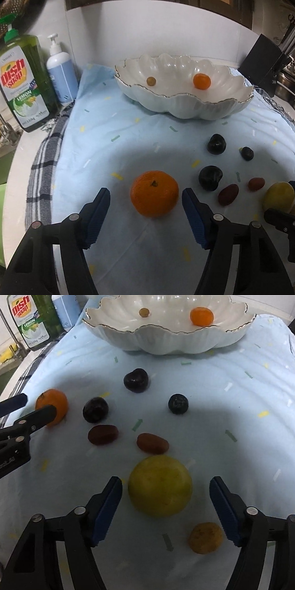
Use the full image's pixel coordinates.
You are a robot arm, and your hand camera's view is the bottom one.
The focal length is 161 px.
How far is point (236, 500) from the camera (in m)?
0.08
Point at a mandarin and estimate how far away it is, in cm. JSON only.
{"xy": [58, 399], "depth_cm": 15.4}
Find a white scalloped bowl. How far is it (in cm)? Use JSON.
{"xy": [163, 339], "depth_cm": 15.2}
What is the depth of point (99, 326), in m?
0.14
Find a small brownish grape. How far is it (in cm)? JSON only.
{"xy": [144, 312], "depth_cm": 26.7}
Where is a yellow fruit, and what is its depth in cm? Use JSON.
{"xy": [160, 485], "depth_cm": 9.3}
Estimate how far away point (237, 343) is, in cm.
23.3
